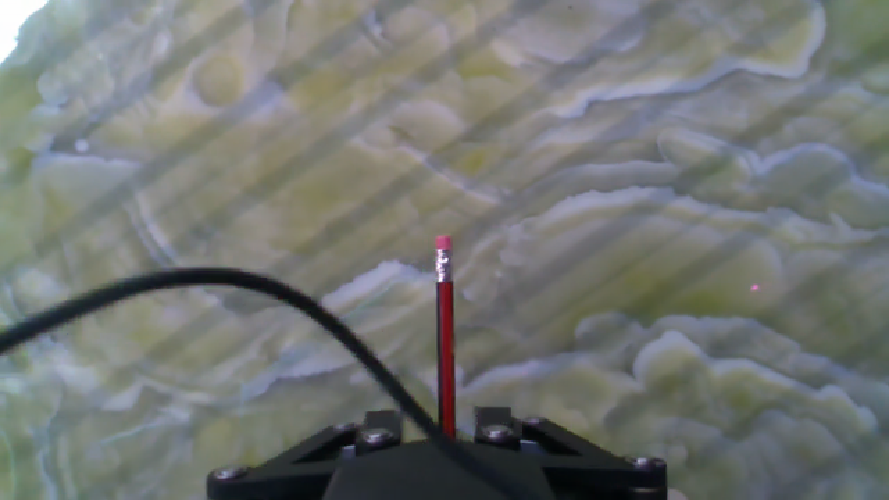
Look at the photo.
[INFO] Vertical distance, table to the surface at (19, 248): 0.000 m
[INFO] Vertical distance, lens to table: 0.320 m
